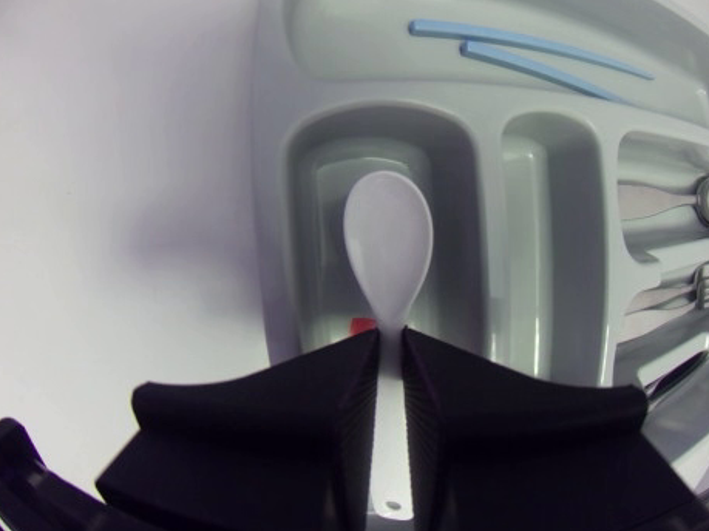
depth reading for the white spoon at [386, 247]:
102 millimeters
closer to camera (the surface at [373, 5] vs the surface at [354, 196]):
the surface at [354, 196]
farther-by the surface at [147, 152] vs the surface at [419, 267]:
21 millimeters
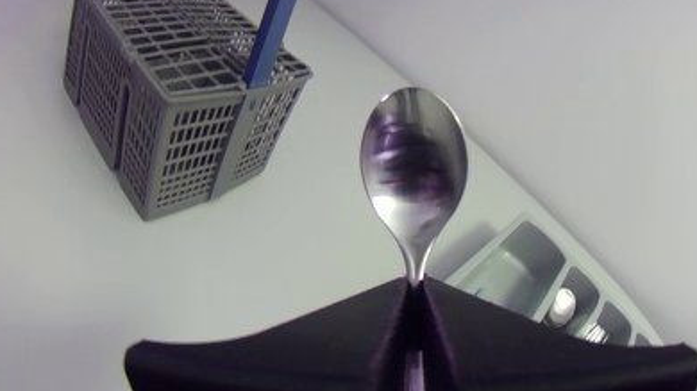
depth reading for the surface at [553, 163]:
658 millimeters
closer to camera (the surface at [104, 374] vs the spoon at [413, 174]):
the spoon at [413, 174]
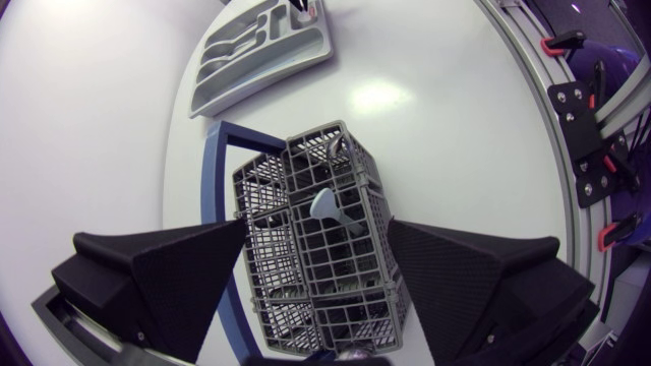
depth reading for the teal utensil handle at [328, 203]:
170 millimeters
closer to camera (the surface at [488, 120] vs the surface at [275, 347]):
the surface at [275, 347]
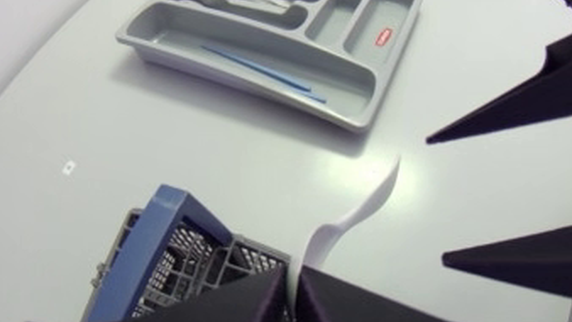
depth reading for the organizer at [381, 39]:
500 millimeters
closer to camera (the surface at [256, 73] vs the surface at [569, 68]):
the surface at [569, 68]
